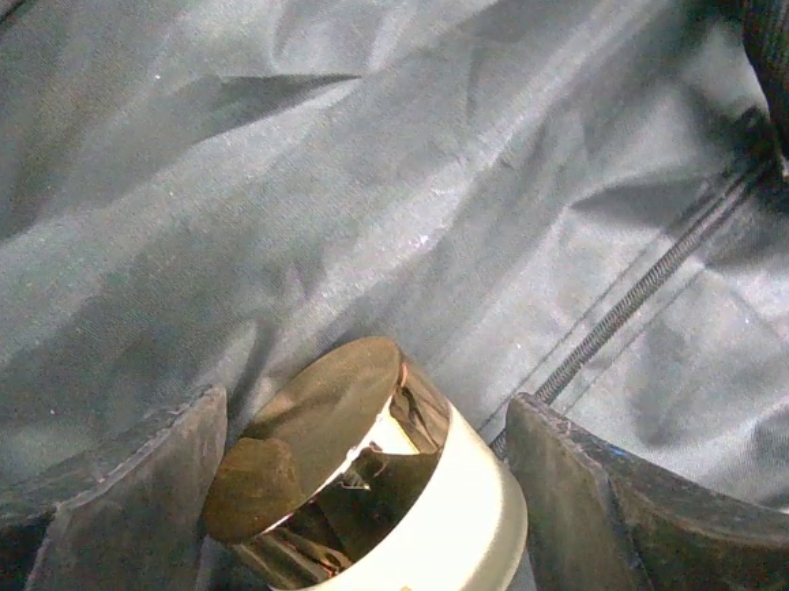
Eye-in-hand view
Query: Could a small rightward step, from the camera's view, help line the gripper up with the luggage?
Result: Yes
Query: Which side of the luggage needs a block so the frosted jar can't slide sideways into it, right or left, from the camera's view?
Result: Left
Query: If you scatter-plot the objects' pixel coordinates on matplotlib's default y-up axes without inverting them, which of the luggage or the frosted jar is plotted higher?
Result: The frosted jar
